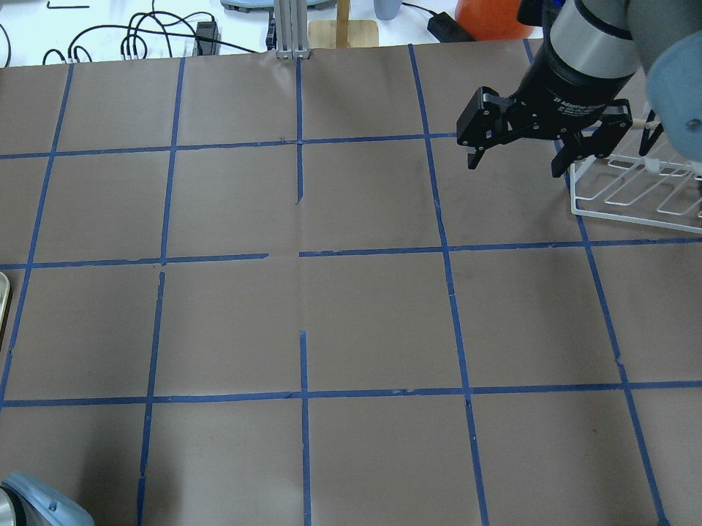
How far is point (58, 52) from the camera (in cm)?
120.2
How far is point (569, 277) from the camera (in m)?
0.840
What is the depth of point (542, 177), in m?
0.915
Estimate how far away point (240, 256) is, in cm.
89.0
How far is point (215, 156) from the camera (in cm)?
98.1
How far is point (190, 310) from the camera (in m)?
0.853
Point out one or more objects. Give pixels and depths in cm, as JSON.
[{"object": "white wire cup rack", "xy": [664, 193], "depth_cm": 88.8}, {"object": "black power adapter", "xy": [444, 28], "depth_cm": 115.6}, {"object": "black cable bundle", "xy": [202, 31], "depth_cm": 121.2}, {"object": "wooden stand base", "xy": [341, 31], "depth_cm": 113.9}, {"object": "aluminium frame post", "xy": [292, 16], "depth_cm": 97.1}]
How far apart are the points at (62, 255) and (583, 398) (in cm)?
88.3
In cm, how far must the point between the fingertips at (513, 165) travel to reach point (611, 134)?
10.3
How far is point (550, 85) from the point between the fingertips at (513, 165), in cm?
15.5
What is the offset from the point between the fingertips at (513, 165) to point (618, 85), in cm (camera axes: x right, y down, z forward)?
1.5, -3.4, -15.9
